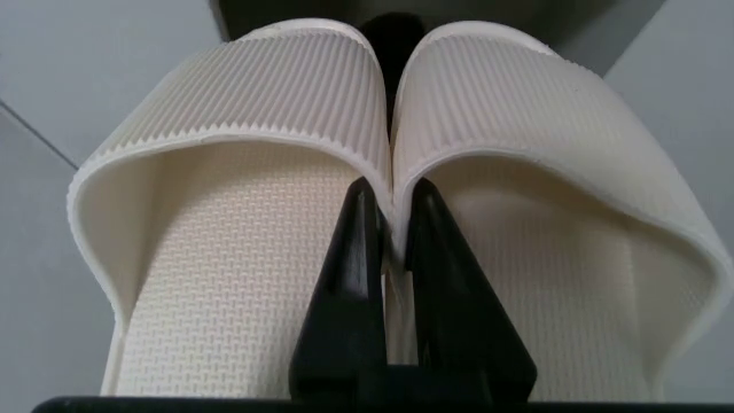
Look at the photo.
How far away does point column 54, row 32 sit from the point where this was shot?
Options: 16 centimeters | 57 centimeters | 8 centimeters | 30 centimeters
30 centimeters
Guess how far point column 31, row 65 is from the lens.
Options: 34 centimeters | 9 centimeters | 17 centimeters
34 centimeters
Has point column 106, row 232 got more than 20 centimeters of space between it and the camera?
Options: Yes | No
No
Point column 185, row 262 or point column 125, row 37: which one is farther away from the camera?
Options: point column 185, row 262 | point column 125, row 37
point column 125, row 37
